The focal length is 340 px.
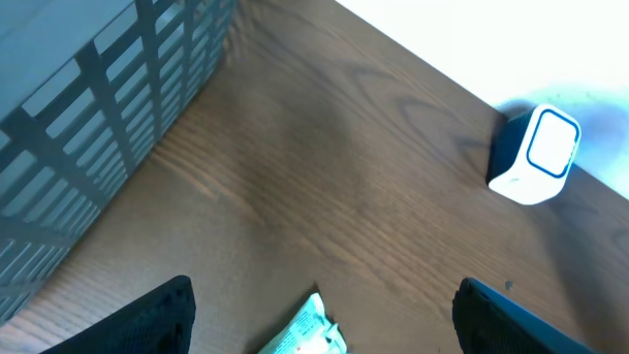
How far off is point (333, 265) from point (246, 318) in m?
0.110

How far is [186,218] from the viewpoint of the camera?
351 millimetres

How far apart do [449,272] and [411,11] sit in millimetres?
366

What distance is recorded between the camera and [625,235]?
0.565 metres

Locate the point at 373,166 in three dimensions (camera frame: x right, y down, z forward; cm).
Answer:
(7.8, -1.3, 44.2)

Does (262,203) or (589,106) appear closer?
(262,203)

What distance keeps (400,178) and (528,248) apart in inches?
9.04

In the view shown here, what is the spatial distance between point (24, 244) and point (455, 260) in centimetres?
43.9

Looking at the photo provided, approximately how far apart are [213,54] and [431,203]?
0.328 metres

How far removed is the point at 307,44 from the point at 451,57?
22.4 cm

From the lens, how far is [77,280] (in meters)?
0.307

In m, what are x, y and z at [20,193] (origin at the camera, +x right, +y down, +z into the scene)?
(-0.132, 0.007, 0.151)

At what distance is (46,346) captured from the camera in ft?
0.943

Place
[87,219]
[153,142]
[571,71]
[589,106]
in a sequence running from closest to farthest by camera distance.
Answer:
[87,219] < [153,142] < [571,71] < [589,106]

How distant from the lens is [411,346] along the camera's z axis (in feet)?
1.276

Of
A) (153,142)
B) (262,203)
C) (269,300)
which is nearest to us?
(153,142)

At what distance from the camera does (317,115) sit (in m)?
0.437

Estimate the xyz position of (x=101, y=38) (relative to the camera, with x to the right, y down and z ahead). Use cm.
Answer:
(-8.6, -5.6, 13.7)

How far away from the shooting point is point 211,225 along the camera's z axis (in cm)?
35.7

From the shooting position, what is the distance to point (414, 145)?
47.4 centimetres

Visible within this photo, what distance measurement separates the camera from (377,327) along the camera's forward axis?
1.255 ft

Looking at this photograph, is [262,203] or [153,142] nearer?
[153,142]
